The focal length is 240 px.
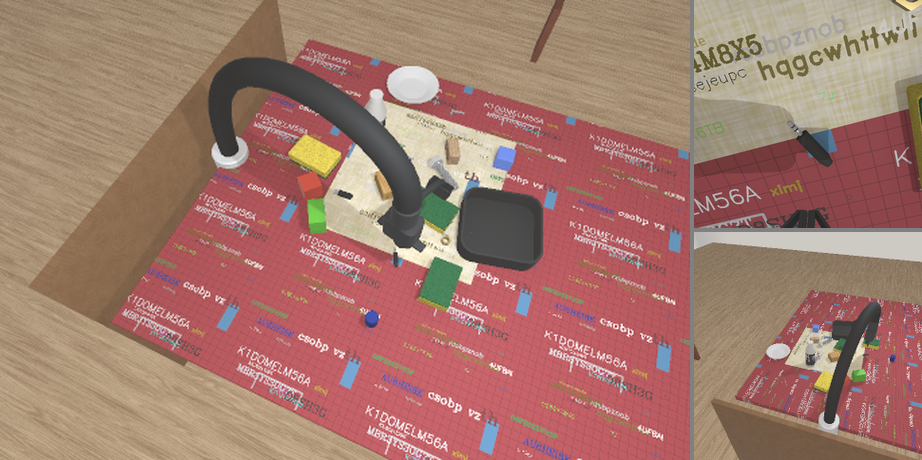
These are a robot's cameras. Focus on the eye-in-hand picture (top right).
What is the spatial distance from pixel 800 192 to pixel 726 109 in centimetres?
9.2

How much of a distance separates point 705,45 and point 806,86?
2.85 inches

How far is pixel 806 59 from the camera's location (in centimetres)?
16.8

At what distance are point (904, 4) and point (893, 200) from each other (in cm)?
15.7

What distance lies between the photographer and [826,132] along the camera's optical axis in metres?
0.19

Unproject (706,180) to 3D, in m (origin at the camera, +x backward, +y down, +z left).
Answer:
(-0.212, 0.056, 0.084)

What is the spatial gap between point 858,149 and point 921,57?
0.08 meters

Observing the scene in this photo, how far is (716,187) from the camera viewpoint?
21.5cm

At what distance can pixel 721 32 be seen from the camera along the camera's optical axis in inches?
6.53

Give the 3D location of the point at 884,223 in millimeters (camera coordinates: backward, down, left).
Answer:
(-218, 100, -70)

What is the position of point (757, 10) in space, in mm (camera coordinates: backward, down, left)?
(-159, -66, 32)

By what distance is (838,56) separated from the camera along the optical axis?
0.17 meters

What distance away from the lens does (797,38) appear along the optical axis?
0.536ft

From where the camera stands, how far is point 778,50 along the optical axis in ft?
0.55

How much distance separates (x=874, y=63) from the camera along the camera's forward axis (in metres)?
0.17

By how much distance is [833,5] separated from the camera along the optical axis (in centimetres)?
15.4
